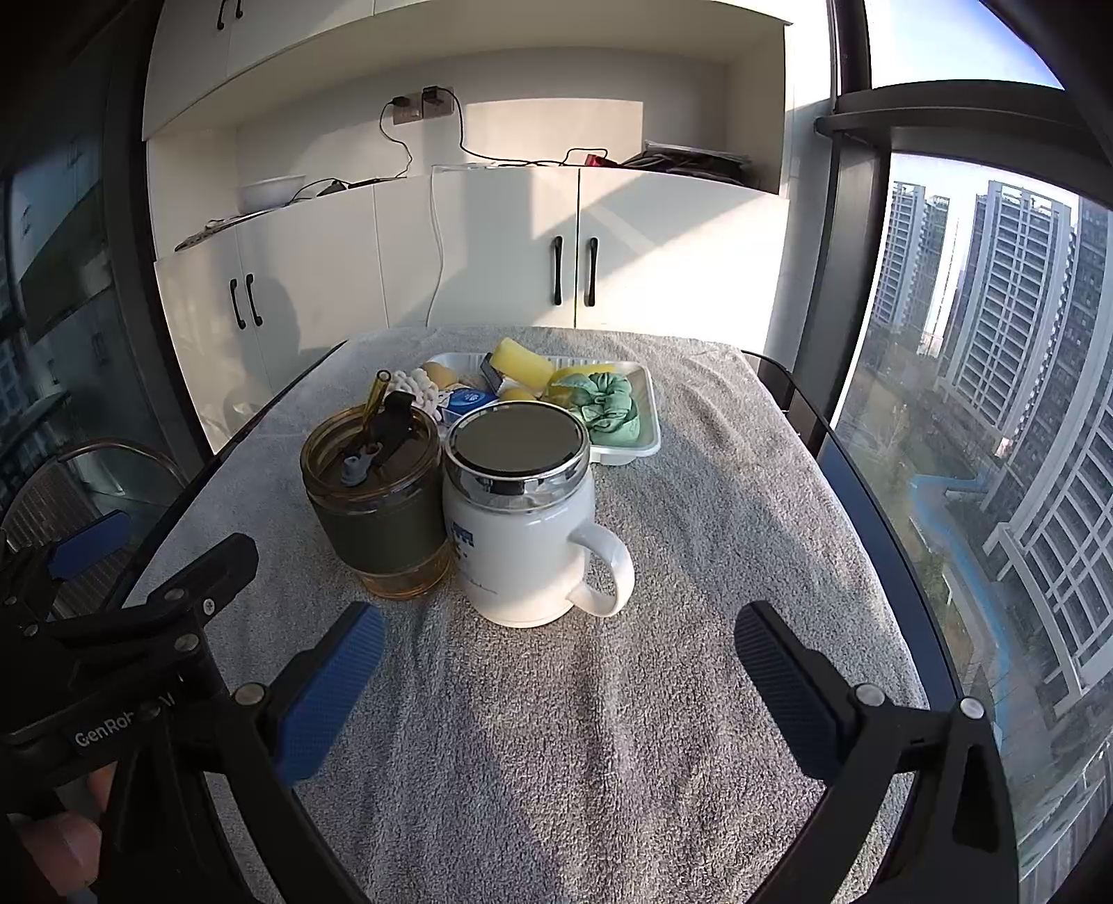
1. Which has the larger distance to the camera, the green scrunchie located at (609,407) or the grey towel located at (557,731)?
green scrunchie
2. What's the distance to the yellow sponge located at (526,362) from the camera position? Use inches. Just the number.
17.8
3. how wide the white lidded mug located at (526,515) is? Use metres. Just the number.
0.082
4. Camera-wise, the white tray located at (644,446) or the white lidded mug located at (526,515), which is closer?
white lidded mug
